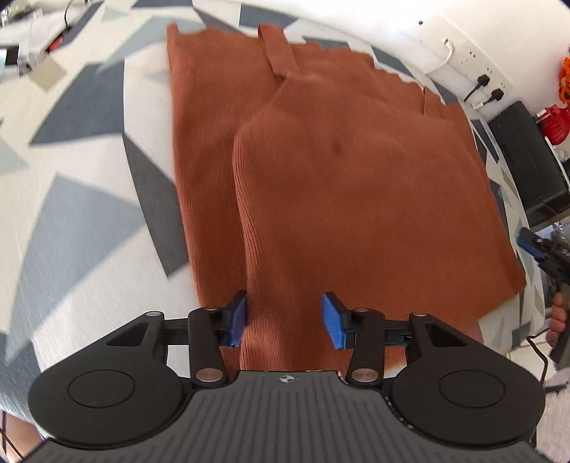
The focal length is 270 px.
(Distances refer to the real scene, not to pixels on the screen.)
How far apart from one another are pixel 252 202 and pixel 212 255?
0.044 meters

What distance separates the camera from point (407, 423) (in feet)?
0.136

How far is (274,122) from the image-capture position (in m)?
0.220

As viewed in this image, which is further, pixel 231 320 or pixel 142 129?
pixel 142 129

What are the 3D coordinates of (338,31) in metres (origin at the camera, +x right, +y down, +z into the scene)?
(0.108, -0.406, 0.414)

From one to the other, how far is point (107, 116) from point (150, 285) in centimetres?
16.4

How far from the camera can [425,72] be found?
49.5 centimetres

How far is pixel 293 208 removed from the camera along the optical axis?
19.0 centimetres

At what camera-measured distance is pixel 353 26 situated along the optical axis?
1.339 feet

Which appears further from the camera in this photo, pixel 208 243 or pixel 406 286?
pixel 406 286

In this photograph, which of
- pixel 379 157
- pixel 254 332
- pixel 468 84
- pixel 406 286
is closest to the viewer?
pixel 254 332

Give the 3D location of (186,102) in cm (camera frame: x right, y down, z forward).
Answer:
(-8.9, -11.6, 20.4)

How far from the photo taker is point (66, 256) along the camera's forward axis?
13.9 cm

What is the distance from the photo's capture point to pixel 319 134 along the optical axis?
231mm

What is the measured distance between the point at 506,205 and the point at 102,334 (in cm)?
64.4

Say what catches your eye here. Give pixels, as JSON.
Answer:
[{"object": "black box-like case", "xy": [527, 160]}]

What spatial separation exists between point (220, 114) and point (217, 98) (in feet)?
0.074

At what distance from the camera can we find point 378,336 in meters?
0.080
